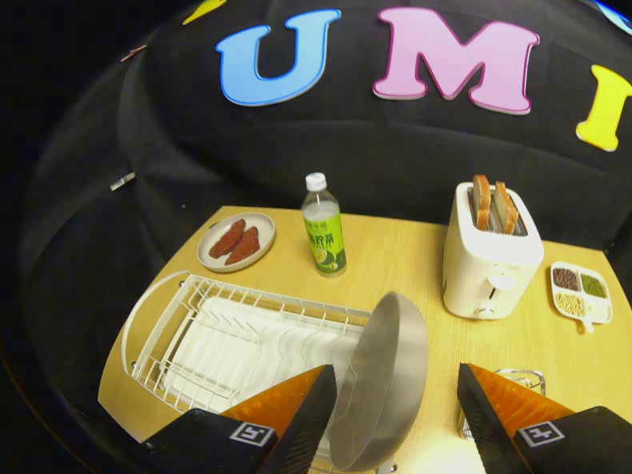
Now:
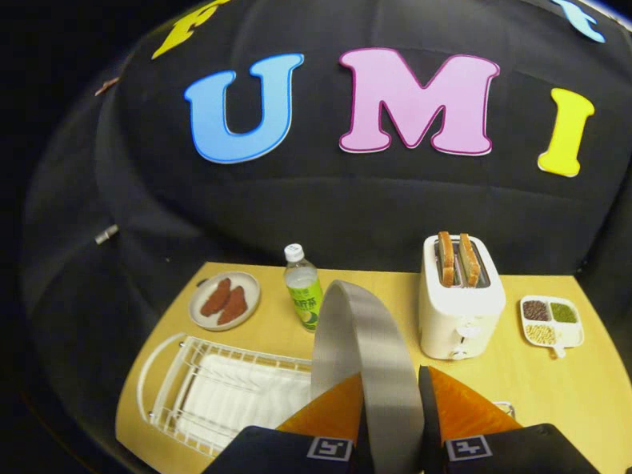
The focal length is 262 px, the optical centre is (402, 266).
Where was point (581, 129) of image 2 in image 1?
[620, 107]
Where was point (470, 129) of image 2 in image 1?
[510, 87]
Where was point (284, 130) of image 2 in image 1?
[316, 75]
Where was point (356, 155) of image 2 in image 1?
[390, 101]
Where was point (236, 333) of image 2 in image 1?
[243, 275]
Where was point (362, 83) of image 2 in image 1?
[400, 36]
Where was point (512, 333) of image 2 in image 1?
[540, 299]
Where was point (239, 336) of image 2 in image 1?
[246, 279]
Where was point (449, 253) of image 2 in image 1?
[485, 195]
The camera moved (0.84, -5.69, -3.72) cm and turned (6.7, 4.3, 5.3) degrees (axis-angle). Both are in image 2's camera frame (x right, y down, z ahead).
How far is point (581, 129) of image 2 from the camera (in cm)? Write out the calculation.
Same point in image 1: (620, 107)
Lens distortion: too large to triangulate
Estimated depth ≈ 47.4 cm
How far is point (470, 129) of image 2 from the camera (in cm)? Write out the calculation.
Same point in image 1: (510, 87)
Lens distortion: too large to triangulate
Estimated depth ≈ 48.6 cm
